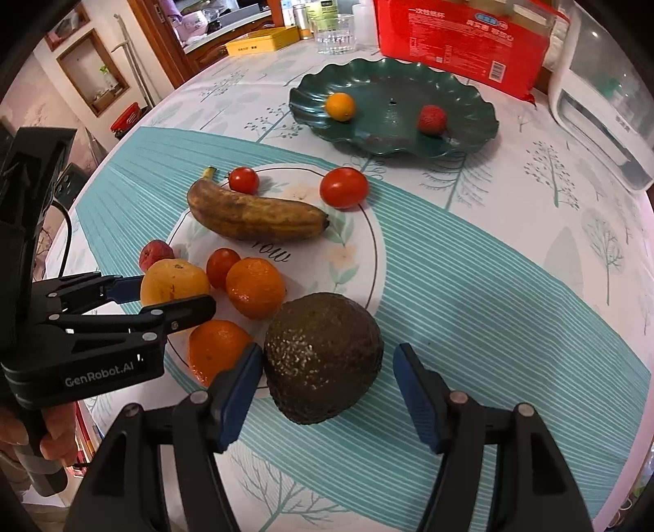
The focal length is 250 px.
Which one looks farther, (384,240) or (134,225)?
(134,225)

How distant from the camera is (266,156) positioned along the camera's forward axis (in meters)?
0.228

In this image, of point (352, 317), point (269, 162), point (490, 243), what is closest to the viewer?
point (352, 317)

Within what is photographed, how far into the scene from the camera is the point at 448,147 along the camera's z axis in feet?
0.597

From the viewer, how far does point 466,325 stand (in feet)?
0.492

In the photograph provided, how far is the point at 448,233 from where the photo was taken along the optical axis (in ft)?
0.572

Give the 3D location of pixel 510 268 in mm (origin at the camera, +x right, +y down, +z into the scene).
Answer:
(143, -10, 158)

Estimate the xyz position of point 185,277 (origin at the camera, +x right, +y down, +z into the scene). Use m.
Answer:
(-0.093, -0.003, 0.143)

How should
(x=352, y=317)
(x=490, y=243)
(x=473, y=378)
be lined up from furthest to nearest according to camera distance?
(x=490, y=243) → (x=473, y=378) → (x=352, y=317)

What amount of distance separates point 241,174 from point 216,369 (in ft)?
0.514

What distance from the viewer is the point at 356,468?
0.127 metres

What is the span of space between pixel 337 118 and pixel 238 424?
26.6 centimetres

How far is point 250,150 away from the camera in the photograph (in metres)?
0.236

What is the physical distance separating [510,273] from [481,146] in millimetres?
117

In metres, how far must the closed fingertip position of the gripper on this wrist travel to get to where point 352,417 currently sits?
0.052

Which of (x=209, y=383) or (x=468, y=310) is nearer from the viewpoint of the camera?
(x=209, y=383)

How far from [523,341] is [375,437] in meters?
0.126

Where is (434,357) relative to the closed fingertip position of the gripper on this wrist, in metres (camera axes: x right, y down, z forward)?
(0.068, 0.013, 0.017)

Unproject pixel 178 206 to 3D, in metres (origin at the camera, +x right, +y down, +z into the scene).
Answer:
(-0.158, -0.080, 0.222)

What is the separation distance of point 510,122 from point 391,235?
0.896 ft

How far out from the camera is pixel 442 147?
18.8 cm

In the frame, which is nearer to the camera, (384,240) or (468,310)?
(468,310)

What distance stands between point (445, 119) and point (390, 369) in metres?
0.226

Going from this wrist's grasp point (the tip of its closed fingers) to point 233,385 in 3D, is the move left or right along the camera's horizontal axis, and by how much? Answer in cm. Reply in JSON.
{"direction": "left", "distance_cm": 3.7}

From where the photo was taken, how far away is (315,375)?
10.0 cm

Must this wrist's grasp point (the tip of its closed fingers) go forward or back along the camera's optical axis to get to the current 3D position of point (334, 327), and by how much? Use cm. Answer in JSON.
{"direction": "back", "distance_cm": 2.2}

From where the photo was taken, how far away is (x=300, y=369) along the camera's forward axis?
0.330ft
